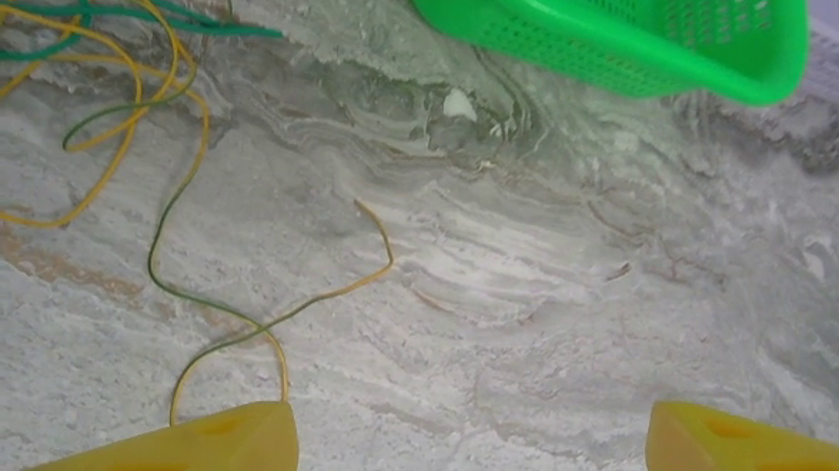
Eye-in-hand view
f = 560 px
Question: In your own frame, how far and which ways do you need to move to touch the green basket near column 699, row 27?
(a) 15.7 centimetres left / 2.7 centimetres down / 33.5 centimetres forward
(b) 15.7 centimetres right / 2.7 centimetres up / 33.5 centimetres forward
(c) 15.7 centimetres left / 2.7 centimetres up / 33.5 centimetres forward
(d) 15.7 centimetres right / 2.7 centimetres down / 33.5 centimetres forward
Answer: b

